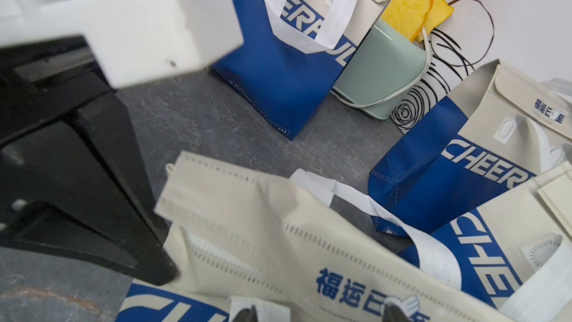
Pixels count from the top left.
the bag at (306,46) approach-axis distance ahead of gripper	12 inches.
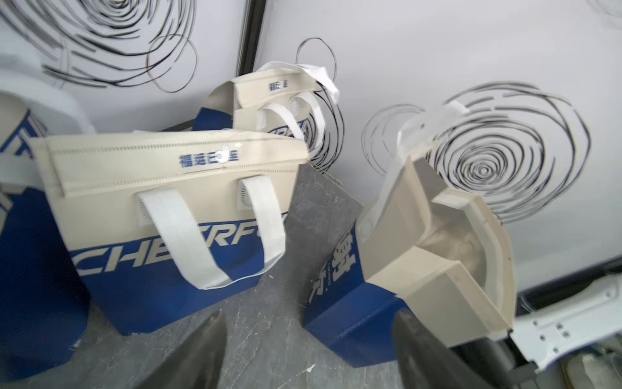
the takeout bag at (169,207) approach-axis distance ahead of gripper	3 inches.
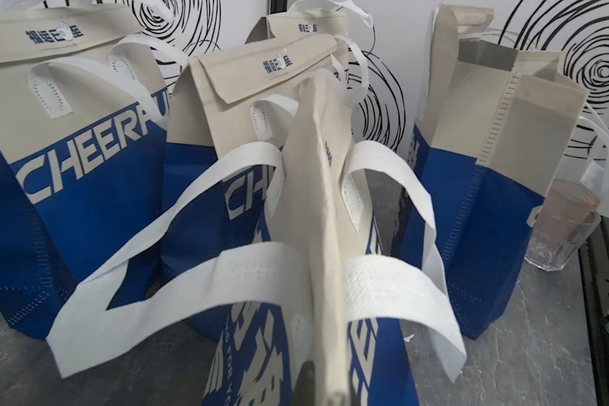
the white strap at (122,82) approach-axis distance ahead of gripper	10 inches.
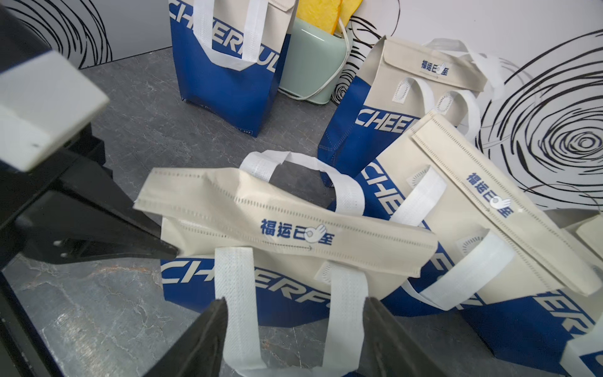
the white handle at (220,59) approach-axis distance ahead of gripper	12 inches.
